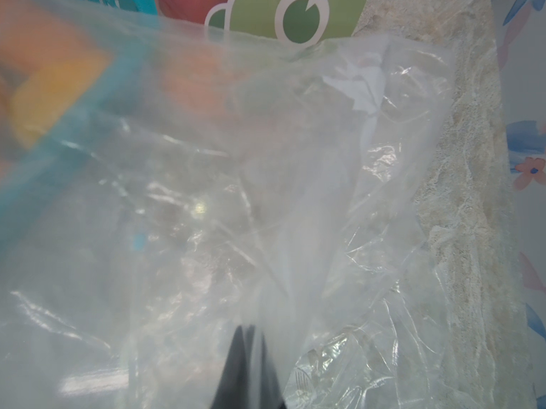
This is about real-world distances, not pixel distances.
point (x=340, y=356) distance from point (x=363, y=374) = 0.038 metres.
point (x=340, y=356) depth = 0.298 metres.
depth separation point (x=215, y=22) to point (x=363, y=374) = 0.121 metres.
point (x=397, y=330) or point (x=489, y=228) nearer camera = Point (x=397, y=330).
